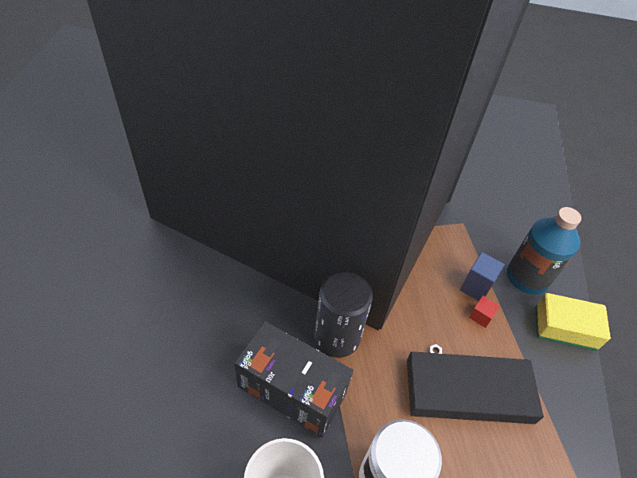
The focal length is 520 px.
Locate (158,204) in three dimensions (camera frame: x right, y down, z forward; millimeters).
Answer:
(-248, -54, 801)

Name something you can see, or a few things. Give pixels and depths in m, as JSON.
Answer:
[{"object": "box", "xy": [293, 378], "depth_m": 0.616}, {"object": "bottle", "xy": [545, 252], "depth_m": 0.733}, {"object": "sponge", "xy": [572, 322], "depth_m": 0.734}]

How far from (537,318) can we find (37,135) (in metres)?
0.920

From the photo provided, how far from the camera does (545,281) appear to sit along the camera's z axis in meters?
0.779

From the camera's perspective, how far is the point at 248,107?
554 millimetres

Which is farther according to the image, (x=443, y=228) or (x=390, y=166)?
(x=443, y=228)

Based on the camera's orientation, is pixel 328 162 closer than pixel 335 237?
Yes

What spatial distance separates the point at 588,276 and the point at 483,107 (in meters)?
1.191

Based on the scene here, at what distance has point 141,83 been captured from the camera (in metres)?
0.615

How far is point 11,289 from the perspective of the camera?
2.465 feet

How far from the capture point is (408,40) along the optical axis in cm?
41.3

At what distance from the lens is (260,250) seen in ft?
2.461

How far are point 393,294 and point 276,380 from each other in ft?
0.621

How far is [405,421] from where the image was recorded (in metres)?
0.558

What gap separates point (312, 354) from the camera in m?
0.636

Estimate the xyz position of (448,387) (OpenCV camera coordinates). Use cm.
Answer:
(16.9, 19.3, 67.1)

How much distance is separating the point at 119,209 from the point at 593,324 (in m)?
0.751

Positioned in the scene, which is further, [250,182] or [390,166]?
[250,182]
